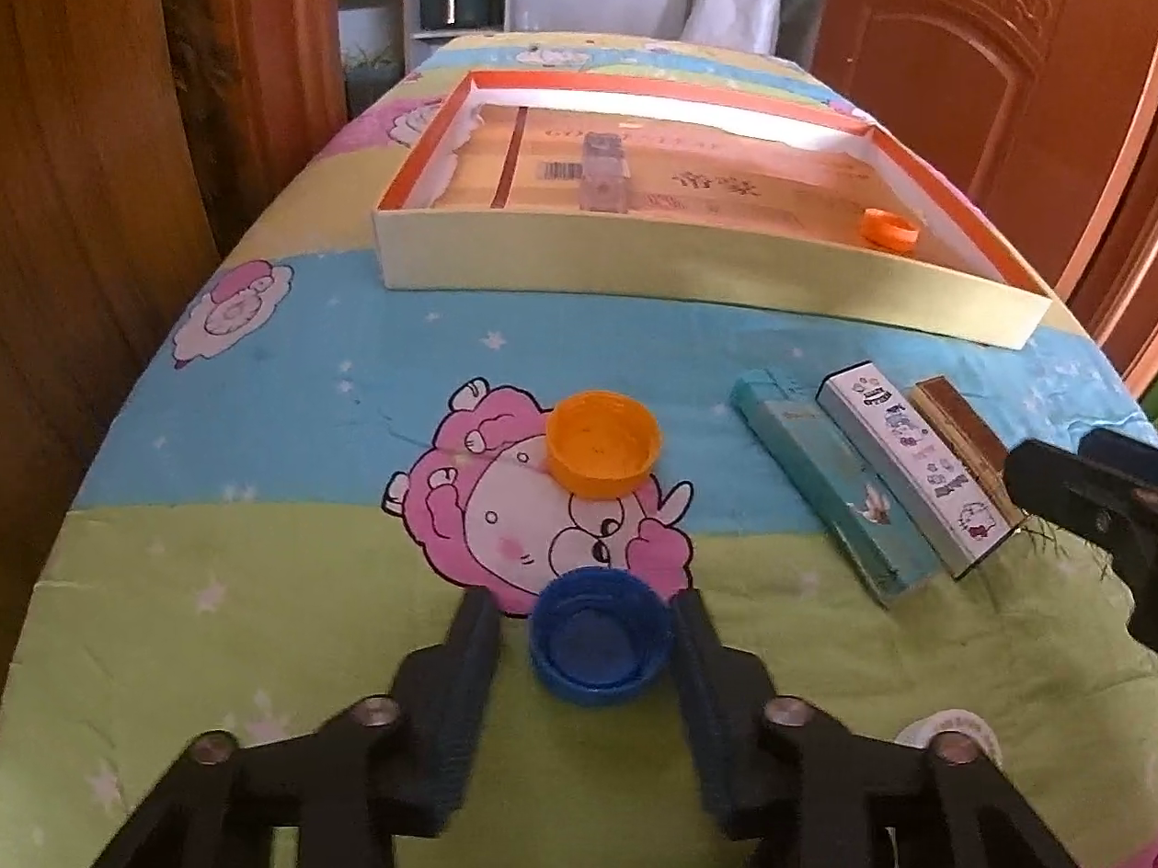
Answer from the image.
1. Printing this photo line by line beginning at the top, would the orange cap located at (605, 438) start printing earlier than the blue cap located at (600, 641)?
yes
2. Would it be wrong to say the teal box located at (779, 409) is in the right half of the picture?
no
